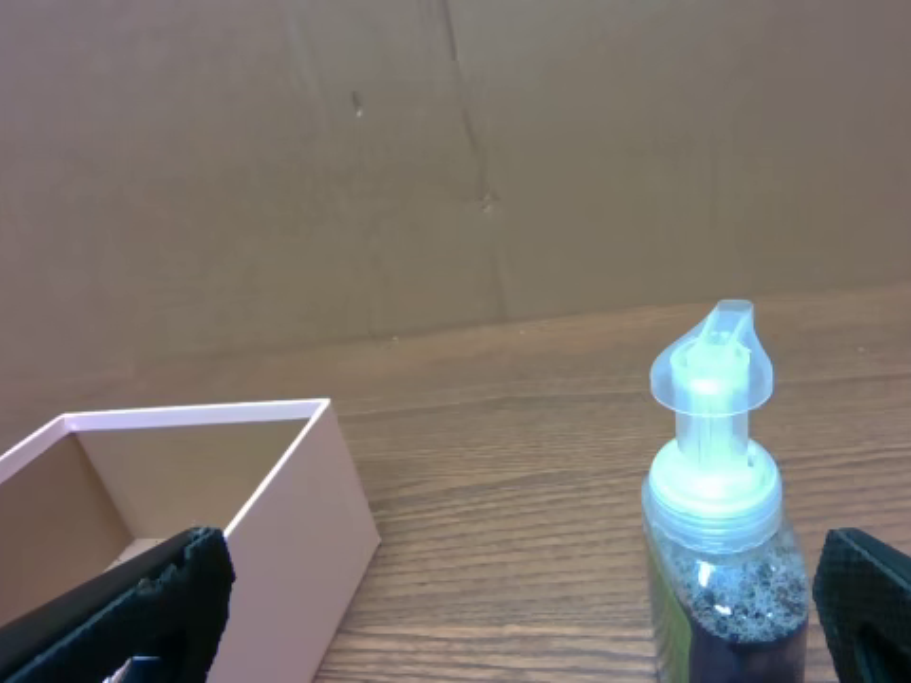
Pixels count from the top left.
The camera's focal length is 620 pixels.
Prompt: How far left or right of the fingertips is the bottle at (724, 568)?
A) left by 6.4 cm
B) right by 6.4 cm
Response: B)

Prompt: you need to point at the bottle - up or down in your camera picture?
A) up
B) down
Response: B)

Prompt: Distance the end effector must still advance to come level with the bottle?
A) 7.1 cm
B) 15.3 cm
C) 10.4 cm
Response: A)

